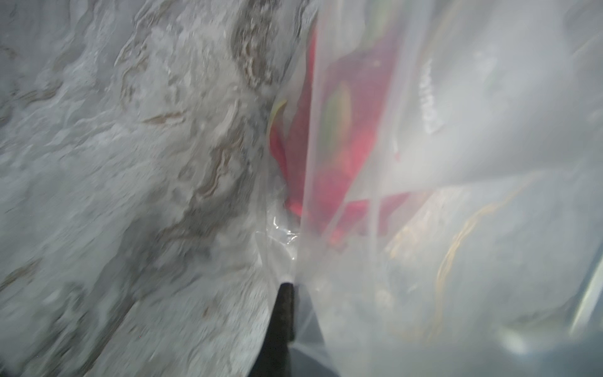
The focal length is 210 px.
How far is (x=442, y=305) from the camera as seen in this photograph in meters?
0.189

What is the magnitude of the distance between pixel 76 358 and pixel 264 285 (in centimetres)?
21.3

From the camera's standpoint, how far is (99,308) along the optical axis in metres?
0.221

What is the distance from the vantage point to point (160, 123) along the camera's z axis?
0.231 meters

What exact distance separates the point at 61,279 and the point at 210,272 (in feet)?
0.553

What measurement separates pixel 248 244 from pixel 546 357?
0.894ft

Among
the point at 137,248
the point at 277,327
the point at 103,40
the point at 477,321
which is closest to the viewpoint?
the point at 277,327

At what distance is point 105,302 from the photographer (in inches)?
8.69

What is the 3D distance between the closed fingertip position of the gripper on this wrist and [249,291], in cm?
13.2

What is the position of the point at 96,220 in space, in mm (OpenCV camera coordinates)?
(-218, 43, 229)

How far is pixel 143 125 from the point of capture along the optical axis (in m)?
0.233

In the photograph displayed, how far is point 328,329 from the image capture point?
19.5 centimetres

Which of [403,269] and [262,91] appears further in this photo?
[262,91]

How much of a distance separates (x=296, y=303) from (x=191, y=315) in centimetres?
18.4

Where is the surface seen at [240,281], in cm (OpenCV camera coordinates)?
(-5.6, 9.5, 20.8)

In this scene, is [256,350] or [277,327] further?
[256,350]

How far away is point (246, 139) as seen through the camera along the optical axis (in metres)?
0.220

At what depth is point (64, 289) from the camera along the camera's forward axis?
22.6 centimetres

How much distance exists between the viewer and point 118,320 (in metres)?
0.218

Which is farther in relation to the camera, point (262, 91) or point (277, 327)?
point (262, 91)

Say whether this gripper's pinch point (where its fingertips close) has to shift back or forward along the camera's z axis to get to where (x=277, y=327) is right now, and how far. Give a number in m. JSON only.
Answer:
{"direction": "back", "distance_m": 0.026}

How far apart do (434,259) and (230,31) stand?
0.299 meters

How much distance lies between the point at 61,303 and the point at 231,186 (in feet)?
0.721

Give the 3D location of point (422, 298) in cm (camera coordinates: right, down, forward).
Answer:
(11.4, 10.2, 19.0)

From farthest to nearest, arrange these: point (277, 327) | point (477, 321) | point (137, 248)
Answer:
1. point (137, 248)
2. point (477, 321)
3. point (277, 327)

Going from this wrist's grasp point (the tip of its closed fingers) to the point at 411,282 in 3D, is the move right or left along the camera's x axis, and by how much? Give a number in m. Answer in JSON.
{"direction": "right", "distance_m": 0.104}

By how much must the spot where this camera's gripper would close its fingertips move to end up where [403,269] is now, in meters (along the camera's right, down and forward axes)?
(0.097, 0.028, 0.098)
